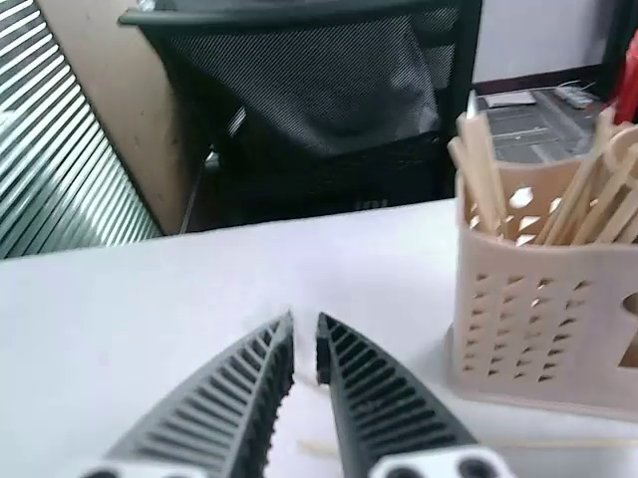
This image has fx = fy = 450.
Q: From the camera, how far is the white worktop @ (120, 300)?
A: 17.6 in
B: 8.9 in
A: A
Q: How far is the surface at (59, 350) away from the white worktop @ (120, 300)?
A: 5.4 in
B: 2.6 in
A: B
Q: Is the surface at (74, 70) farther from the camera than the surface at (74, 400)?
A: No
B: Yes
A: B
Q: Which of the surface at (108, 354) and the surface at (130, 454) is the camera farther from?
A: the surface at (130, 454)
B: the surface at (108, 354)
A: B
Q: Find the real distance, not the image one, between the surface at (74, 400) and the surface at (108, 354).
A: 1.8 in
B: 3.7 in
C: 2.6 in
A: A
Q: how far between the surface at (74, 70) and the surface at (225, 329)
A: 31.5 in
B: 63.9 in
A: A
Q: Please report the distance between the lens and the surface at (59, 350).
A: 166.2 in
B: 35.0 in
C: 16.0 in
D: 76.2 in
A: C
